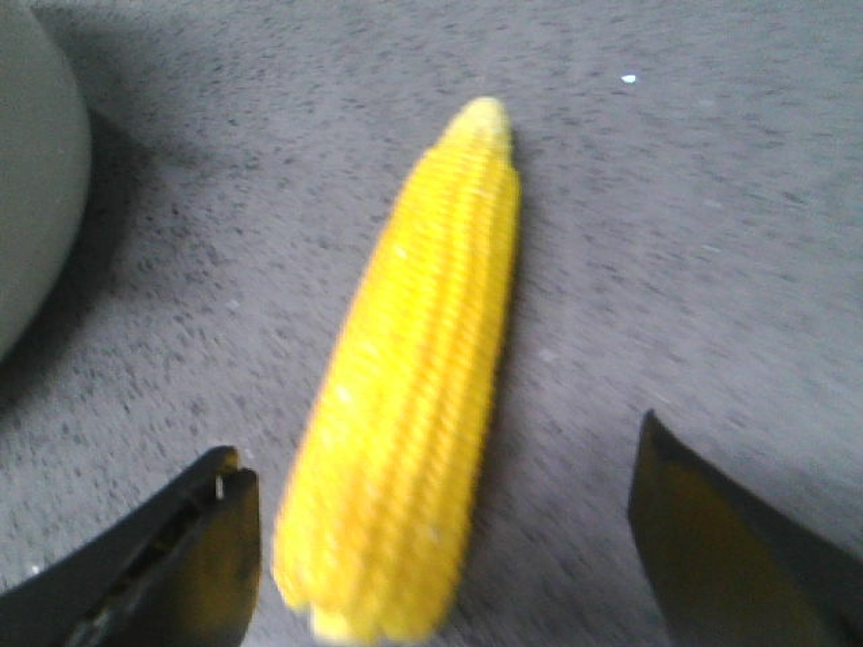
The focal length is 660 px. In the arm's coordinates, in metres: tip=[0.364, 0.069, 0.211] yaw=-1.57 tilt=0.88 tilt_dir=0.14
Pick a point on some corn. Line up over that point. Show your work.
Corn: pixel (372, 525)
Where the gripper would land: (497, 571)
Gap right in the picture ~ -0.027 m
Gap up in the picture ~ 0.006 m
Picture right, in the arm's axes = (cos(yaw), sin(yaw)) = (cos(-1.57), sin(-1.57)) = (0.001, -1.000)
Picture up, in the arm's axes = (-sin(yaw), cos(yaw)) = (1.000, 0.001)
Move = gap right * picture right + gap up * picture up = -0.027 * (0.001, -1.000) + 0.006 * (1.000, 0.001) = (0.006, 0.027) m
New position = tip + move = (0.364, 0.069) + (0.006, 0.027) = (0.370, 0.096) m
Length of the move = sqrt(0.006**2 + 0.027**2) = 0.028 m
Lined up to begin with (within 0.02 m)? 0.028 >= 0.02, so no
